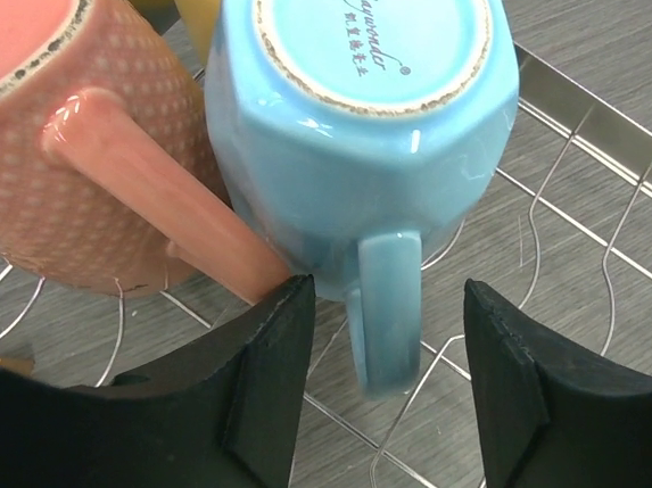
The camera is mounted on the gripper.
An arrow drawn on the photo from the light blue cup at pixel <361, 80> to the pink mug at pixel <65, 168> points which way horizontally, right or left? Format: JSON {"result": "left"}
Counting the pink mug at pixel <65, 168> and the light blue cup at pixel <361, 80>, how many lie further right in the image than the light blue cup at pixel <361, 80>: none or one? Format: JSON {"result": "none"}
